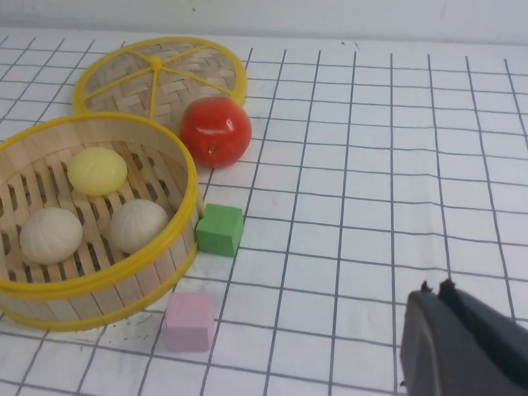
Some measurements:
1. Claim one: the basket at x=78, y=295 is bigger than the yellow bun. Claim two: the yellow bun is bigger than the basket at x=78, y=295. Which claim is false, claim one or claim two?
claim two
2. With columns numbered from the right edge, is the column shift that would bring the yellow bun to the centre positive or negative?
negative
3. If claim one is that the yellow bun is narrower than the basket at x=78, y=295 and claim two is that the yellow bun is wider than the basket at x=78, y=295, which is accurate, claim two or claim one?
claim one
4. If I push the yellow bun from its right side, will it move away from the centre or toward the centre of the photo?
away from the centre
